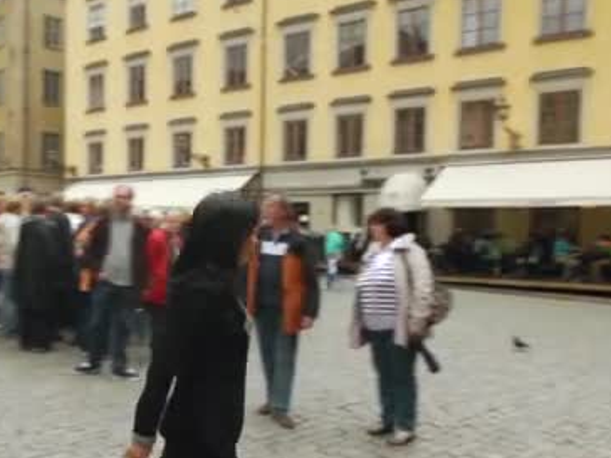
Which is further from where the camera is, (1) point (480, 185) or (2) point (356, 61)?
(2) point (356, 61)

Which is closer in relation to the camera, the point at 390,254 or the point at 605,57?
the point at 390,254

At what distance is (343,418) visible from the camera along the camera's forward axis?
6419 mm

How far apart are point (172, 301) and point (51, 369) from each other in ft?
18.2

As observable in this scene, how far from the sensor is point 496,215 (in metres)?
24.9

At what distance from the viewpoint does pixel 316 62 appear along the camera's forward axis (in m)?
28.9

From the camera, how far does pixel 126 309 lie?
7483 millimetres

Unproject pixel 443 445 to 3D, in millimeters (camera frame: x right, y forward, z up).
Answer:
(1038, 5765, -1632)

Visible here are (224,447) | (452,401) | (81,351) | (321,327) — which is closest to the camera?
(224,447)

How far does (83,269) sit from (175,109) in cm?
2588

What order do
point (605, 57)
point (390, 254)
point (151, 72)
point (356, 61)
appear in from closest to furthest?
point (390, 254), point (605, 57), point (356, 61), point (151, 72)

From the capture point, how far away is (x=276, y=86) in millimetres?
29982

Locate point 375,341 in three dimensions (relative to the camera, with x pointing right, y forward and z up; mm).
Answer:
(529, 5841, -862)

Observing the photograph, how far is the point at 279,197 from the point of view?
248 inches

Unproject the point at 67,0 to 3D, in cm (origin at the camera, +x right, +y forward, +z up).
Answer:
(-1232, 3876, 1185)

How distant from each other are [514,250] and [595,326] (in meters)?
8.60

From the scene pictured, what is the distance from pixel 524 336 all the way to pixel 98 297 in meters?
6.86

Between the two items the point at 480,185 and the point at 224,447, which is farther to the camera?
the point at 480,185

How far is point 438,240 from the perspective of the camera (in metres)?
25.9

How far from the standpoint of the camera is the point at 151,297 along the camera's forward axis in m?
7.39

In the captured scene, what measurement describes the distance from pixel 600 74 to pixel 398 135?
6710 millimetres

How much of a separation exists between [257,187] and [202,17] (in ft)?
26.5

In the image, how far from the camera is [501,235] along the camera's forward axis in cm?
2428
